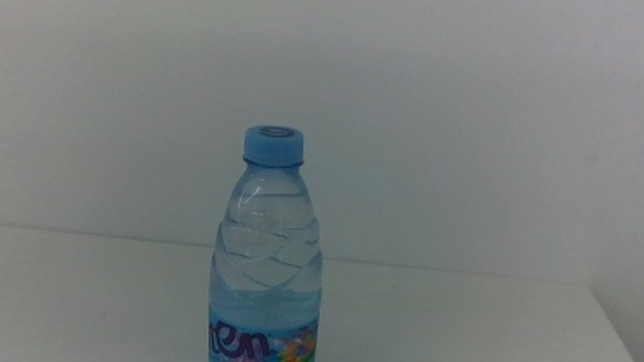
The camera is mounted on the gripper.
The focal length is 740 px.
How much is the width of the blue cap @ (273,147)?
0.030 metres
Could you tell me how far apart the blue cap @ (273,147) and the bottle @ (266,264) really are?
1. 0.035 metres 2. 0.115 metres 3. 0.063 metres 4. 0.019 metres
3
